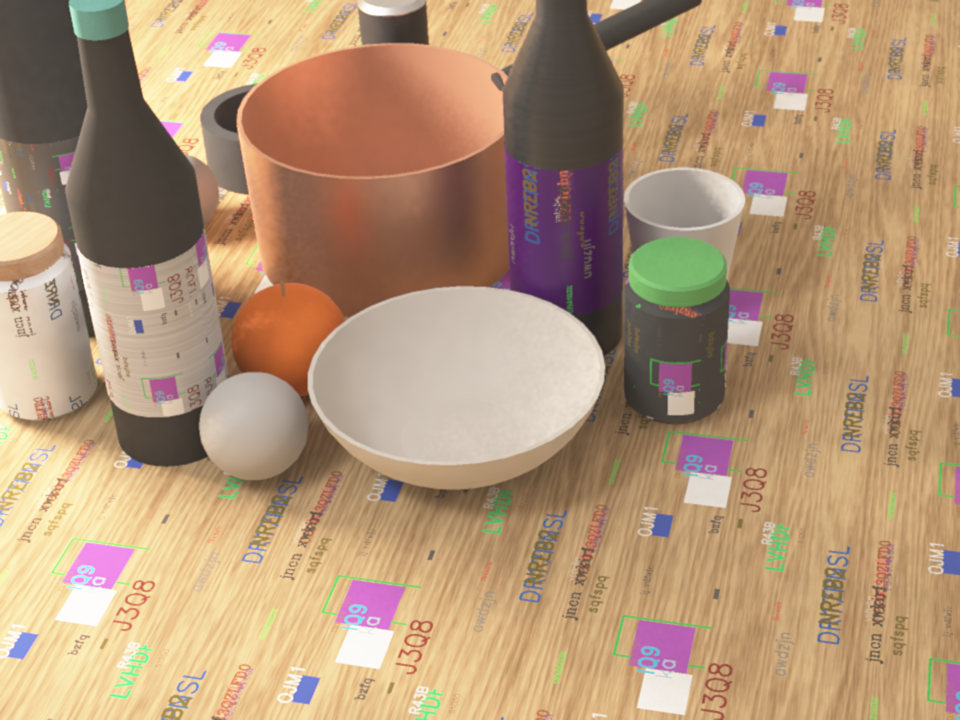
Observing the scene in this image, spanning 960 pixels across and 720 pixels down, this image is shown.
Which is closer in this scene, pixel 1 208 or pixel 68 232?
pixel 68 232

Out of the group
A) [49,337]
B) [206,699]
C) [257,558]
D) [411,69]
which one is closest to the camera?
[206,699]

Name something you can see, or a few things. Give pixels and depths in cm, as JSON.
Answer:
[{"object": "bowl", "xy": [456, 385], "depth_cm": 115.1}, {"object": "jar", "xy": [676, 330], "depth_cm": 106.7}]

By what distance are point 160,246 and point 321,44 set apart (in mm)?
608

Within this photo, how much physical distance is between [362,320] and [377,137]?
268mm

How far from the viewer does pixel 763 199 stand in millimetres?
1333

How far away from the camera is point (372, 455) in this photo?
102.3cm

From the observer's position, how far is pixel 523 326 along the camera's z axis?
3.762 feet

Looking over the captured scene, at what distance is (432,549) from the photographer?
103.3 cm

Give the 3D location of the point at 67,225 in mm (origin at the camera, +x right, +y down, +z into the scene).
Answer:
(-275, -90, 1169)

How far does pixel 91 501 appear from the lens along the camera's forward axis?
42.61 inches

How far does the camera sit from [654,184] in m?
1.208

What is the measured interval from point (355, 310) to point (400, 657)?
331mm

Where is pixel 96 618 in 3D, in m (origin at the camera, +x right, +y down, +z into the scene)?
(-0.219, 0.147, 0.999)

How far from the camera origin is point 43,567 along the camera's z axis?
1036 millimetres

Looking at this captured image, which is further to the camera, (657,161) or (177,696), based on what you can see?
(657,161)

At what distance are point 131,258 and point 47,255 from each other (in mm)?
99

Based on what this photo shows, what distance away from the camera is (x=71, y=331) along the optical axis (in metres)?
1.122
